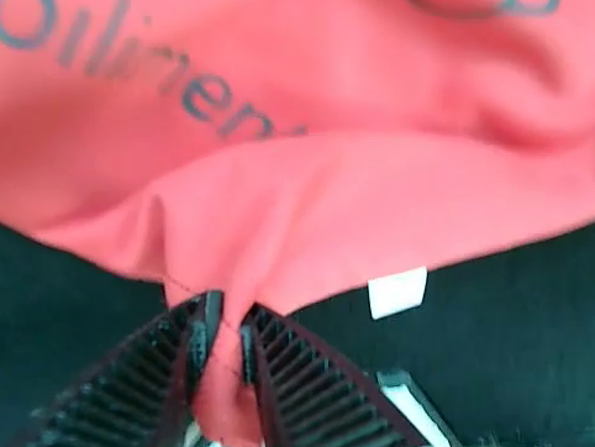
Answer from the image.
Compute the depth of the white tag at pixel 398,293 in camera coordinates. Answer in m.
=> 0.180 metres
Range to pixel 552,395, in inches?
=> 7.9 inches
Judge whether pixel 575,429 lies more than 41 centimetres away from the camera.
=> no
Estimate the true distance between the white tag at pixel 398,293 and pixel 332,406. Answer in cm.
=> 9.0 centimetres
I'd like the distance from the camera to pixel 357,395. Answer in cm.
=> 9.6 centimetres
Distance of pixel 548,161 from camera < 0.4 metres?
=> yes
